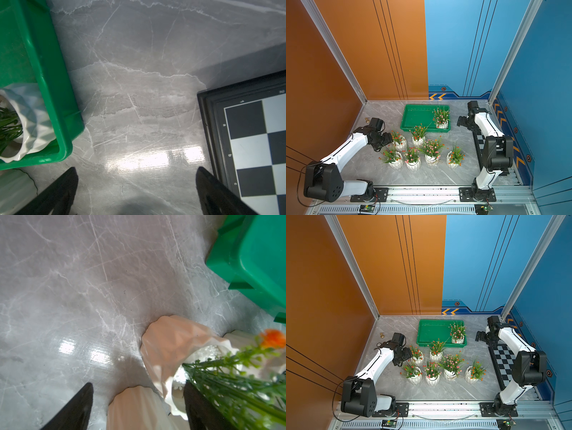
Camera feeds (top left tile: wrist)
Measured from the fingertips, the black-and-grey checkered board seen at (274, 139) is 153 mm away.
